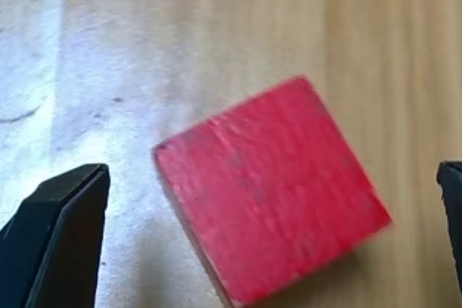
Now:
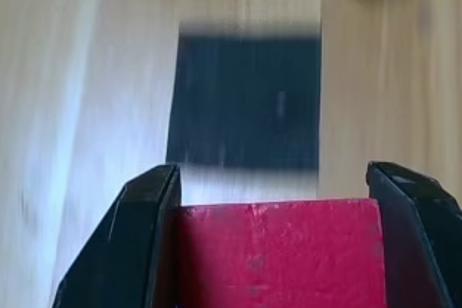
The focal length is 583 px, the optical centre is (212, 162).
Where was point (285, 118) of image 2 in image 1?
out of view
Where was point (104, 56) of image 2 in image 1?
out of view
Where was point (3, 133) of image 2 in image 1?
out of view
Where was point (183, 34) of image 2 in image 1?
out of view
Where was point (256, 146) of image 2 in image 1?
out of view
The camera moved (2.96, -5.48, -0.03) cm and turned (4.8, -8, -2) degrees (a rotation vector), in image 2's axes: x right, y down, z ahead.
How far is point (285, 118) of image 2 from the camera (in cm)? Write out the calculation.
In image 1: out of view, so can't triangulate
Depth by eye ≈ 19.0 cm
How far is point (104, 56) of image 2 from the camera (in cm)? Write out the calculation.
In image 1: out of view, so can't triangulate
Depth by eye ≈ 20.2 cm
